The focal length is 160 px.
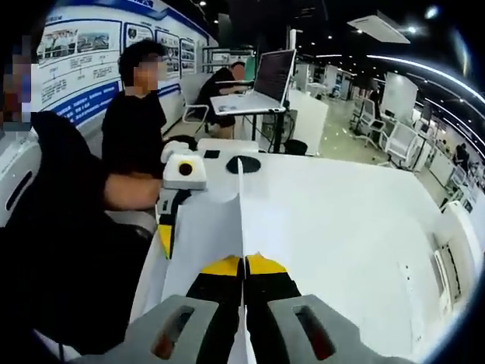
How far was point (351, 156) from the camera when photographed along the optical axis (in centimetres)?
238.4

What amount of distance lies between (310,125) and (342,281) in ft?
6.301

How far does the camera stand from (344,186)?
0.446 m

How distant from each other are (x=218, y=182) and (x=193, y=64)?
4.109 metres

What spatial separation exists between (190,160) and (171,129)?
109.86 inches

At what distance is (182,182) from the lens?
0.819ft

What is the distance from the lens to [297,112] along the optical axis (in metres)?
1.705

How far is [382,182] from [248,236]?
1.880 feet

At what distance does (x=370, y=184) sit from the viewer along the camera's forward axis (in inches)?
18.05

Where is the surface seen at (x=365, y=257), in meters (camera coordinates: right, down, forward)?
(0.270, 0.165, 0.258)

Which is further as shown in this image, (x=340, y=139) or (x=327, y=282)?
(x=340, y=139)

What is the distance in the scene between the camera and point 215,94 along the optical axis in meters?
1.619

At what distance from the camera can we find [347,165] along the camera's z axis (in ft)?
1.801

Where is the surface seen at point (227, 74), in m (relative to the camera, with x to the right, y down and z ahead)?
(-0.164, -1.220, 1.578)

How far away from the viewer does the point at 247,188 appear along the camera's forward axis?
425 millimetres

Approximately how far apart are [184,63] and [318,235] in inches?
150.78

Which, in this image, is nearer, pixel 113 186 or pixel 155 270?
pixel 155 270

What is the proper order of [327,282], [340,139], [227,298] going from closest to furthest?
1. [227,298]
2. [327,282]
3. [340,139]

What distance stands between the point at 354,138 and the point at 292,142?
8.219ft

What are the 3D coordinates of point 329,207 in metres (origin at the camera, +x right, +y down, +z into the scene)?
(0.224, 0.065, 0.378)

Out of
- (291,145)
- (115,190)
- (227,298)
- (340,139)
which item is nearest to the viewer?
(227,298)

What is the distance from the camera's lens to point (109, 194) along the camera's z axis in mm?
330

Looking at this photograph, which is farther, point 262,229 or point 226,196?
point 226,196
